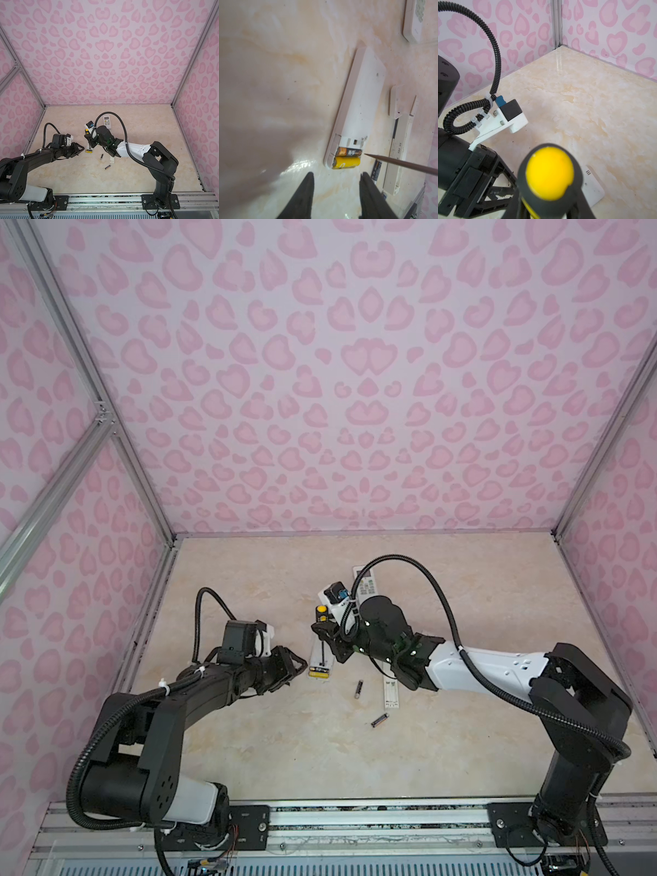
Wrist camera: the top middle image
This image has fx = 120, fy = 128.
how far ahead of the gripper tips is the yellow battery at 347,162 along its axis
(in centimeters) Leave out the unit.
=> 3.5
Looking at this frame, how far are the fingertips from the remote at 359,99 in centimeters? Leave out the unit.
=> 7.4
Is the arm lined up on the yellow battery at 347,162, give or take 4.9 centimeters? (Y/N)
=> Y
